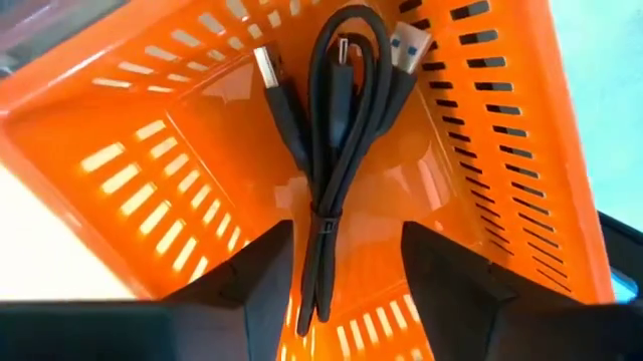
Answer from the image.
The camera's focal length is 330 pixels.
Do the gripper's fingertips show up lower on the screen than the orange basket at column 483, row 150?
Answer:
Yes.
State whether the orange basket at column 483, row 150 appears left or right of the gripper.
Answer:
From what I can see, right.
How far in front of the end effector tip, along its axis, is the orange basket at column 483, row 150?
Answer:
That'd be 2 centimetres.
